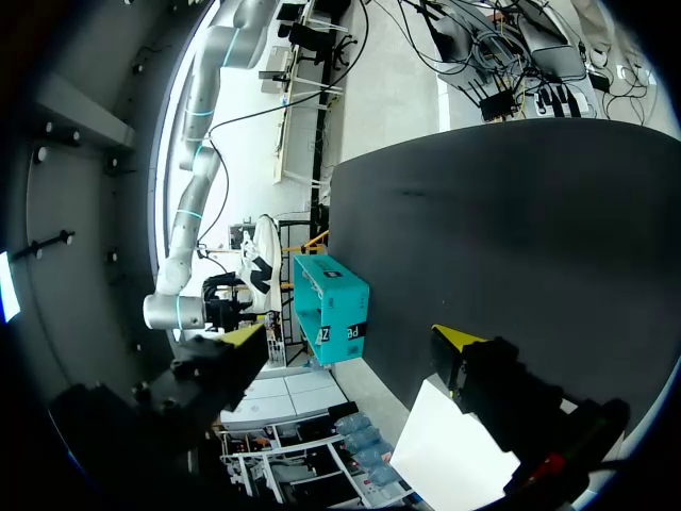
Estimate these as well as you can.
| distance from camera to pixel (x=165, y=209) (m) | 2.5 |
| 3D dist pixel (x=502, y=125) to pixel (x=165, y=209) (m) | 3.7 |
| pixel (x=269, y=428) range from camera (m) | 2.1 |
